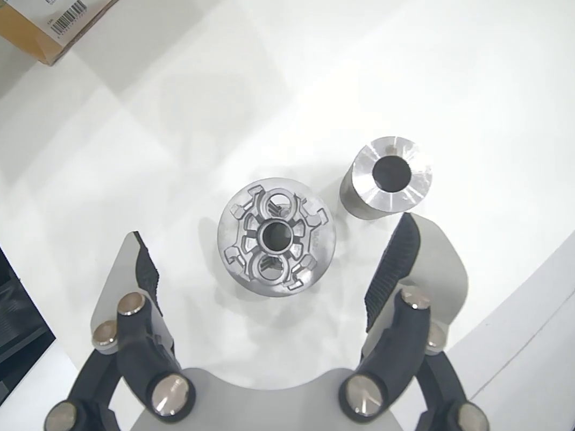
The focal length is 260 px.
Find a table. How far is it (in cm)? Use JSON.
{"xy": [319, 57], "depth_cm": 18.2}
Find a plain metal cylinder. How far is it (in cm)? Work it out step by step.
Position in the image: (387, 184)
Opposite edges: (374, 140), (393, 213)
Apparent size = sqrt((393 - 374)^2 + (213 - 140)^2) = 75 px
True size: about 3.7 cm
Depth = focal length * true size / apparent size = 260 * 3.7 / 75 = 12.8 cm
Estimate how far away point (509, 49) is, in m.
0.166
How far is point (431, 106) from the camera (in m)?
0.170
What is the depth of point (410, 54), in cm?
17.4
